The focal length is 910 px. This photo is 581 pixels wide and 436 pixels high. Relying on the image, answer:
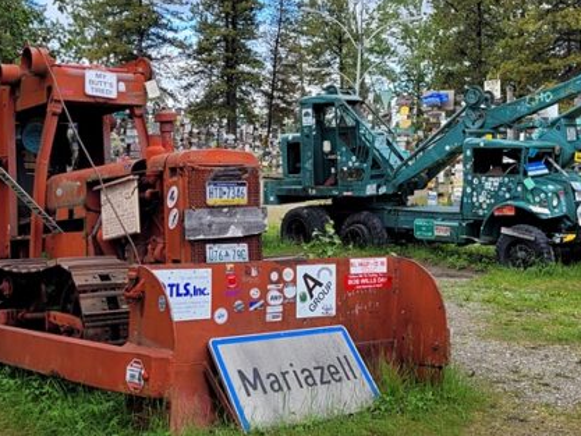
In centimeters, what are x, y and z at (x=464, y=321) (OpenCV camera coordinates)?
(191, 113, 988)

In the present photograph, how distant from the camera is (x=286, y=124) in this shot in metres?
49.4

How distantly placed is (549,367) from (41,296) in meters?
4.31

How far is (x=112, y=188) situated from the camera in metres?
7.42

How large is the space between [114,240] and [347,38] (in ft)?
137

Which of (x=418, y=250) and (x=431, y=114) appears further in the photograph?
(x=431, y=114)

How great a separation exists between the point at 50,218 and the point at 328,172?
993 cm

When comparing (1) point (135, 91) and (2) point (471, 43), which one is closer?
(1) point (135, 91)

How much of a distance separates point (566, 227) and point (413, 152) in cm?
348

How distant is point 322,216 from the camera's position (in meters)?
17.5

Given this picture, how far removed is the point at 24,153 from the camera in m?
8.97

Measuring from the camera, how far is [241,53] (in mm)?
44493

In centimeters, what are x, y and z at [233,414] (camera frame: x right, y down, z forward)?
(-33, 117, 552)

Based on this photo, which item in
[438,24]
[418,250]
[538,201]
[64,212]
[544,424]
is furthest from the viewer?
[438,24]

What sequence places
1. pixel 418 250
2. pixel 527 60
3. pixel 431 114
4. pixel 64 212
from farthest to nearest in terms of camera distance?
pixel 527 60 > pixel 431 114 > pixel 418 250 > pixel 64 212

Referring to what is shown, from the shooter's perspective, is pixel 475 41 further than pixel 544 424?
Yes

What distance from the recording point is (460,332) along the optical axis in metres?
9.24

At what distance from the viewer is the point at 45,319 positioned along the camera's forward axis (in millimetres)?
7400

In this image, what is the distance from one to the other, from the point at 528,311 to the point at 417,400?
487 centimetres

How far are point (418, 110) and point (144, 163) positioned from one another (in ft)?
114

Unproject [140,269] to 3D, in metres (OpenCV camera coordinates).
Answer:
(-0.92, 0.31, 5.71)

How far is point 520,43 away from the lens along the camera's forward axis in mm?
32576

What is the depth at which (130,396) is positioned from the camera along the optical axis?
5.72 metres
